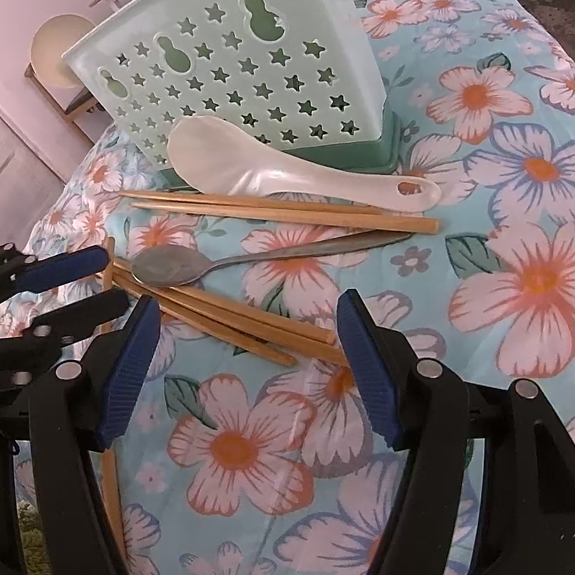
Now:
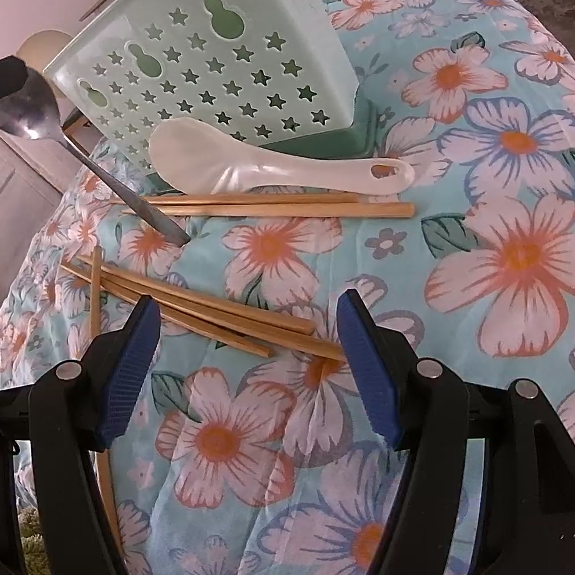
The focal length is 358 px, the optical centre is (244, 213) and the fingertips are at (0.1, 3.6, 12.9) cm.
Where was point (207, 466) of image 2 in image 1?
[223, 473]
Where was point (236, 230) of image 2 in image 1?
[256, 234]
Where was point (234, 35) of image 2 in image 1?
[272, 38]
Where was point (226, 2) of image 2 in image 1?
[267, 2]
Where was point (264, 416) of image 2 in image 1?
[284, 426]
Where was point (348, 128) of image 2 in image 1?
[376, 140]
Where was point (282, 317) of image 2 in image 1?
[303, 326]
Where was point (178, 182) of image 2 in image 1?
[195, 180]
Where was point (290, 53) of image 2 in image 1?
[328, 61]
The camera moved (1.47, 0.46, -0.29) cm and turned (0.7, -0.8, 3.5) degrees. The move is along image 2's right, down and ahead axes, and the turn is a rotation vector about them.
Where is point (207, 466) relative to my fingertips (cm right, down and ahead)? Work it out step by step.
In image 1: (223, 473)
Lens distortion: too large to triangulate
Depth: about 12.0 cm
Right of the camera: about -1.5 cm
Down from the camera: about 10.4 cm
From the fingertips = (right, down, depth) - fingertips = (-1.5, 10.4, 12.0) - (0.1, 3.6, 12.9) = (-1.6, 6.8, -0.9) cm
Would the fingertips close on that exact spot? no
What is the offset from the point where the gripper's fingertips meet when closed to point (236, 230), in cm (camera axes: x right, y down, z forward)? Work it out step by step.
In image 1: (256, 234)
Lens distortion: small
Corrected for the turn = (256, 234) rotated by (-0.7, 0.8, -3.5) degrees = (262, 237)
Disparity in x = 262 - 236 = 26 px
Pixels from centre = 262 - 244 = 18 px
Depth = (focal length * move right - pixels from centre * move ahead) / disparity = (358 * 1.47 - 18 * (-0.29)) / 26 = (526.26 - (-5.22)) / 26 = 531.48 / 26 = 20.4 cm
Right of the camera = (x - centre x) * depth / focal length = (236 - 244) * 20.4 / 358 = -0.5 cm
Down from the camera = (y - centre y) * depth / focal length = (230 - 213) * 20.4 / 358 = 1.0 cm
From the fingertips = (right, down, depth) - fingertips = (-0.5, 1.0, 20.4) - (0.1, 3.6, 12.9) = (-0.6, -2.6, 7.5) cm
Would the fingertips close on that exact spot? no
